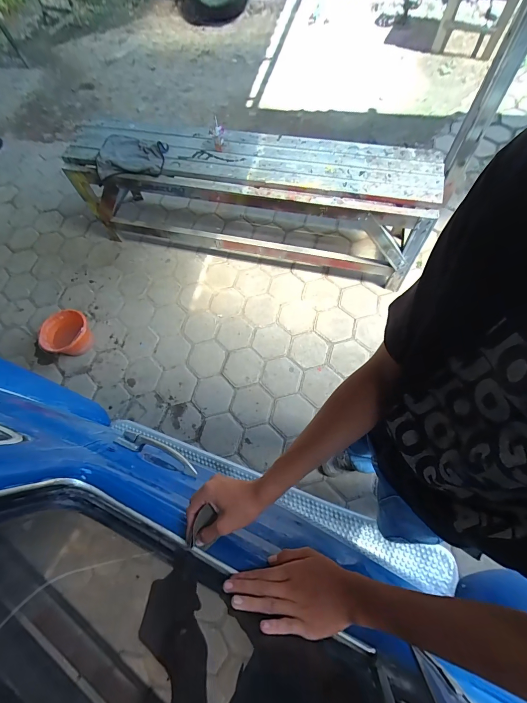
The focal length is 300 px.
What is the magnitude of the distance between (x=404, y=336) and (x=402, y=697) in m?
0.436

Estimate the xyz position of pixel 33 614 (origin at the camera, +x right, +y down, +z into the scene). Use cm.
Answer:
(-111.0, 126.6, 145.6)

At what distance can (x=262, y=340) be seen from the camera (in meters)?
1.604

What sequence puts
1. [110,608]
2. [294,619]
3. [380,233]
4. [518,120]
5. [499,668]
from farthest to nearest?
1. [518,120]
2. [110,608]
3. [380,233]
4. [294,619]
5. [499,668]

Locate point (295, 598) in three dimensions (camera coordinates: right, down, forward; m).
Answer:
(0.042, 0.320, 0.392)

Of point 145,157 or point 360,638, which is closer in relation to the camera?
point 360,638

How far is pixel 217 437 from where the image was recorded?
4.679 ft

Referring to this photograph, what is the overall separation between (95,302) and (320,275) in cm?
133.1

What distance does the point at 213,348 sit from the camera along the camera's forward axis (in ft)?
5.320

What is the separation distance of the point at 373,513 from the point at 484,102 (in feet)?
5.768

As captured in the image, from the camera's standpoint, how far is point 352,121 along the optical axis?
1.966 m

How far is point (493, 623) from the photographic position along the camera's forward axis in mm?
310

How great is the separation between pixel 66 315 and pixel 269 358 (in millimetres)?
1050

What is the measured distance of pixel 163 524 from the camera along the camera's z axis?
18.39 inches

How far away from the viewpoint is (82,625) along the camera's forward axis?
1.537 m

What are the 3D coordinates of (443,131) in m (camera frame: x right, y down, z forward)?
(1.105, -1.350, 1.856)

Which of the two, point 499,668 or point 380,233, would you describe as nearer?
point 499,668

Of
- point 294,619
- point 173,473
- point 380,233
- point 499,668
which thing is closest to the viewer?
point 499,668

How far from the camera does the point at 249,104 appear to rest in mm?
2274

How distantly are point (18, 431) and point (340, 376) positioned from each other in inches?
48.74

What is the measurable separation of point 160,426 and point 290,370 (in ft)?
2.261

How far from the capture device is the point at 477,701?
1.293 ft
